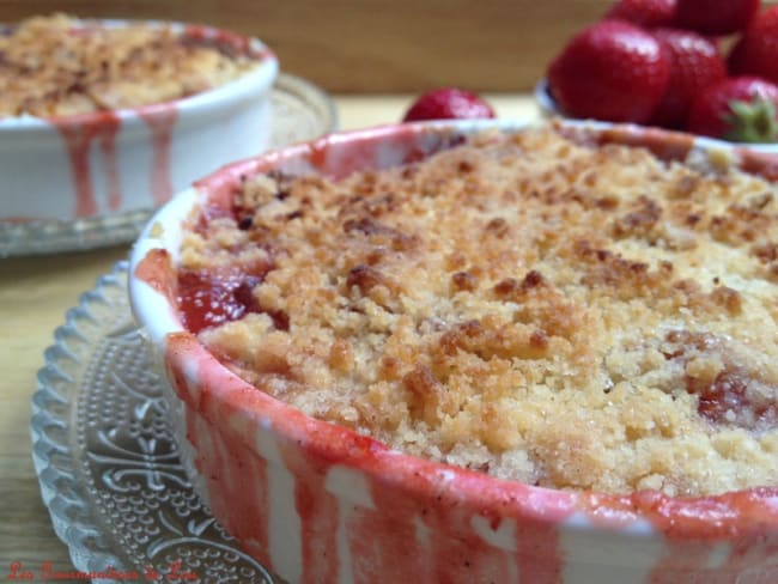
the fresh strawberry at 611,73 width (metres) = 0.034
the crumble dessert at 514,309 depth (from camera) (metres) = 0.220
